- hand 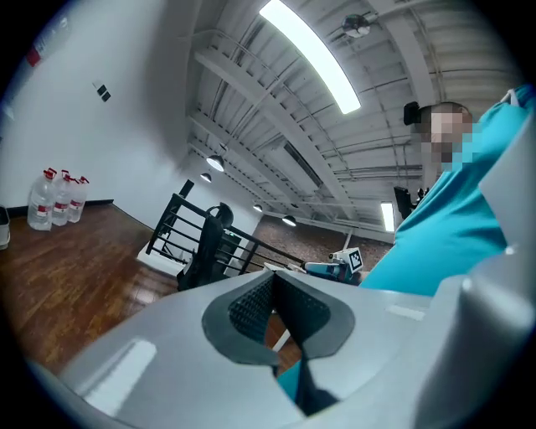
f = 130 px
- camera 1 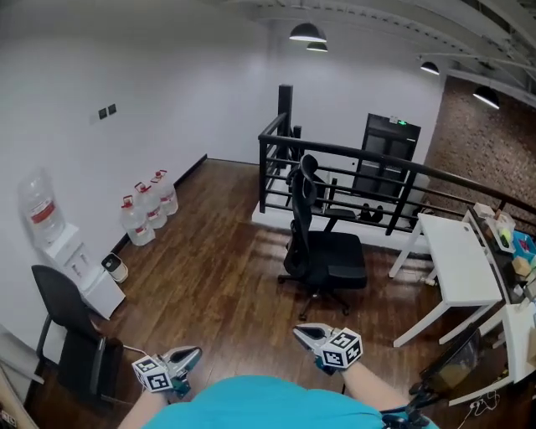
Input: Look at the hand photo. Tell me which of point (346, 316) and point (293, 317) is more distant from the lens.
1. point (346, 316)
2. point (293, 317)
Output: 2
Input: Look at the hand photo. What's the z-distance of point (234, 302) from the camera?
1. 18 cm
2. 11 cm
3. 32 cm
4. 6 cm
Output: 4
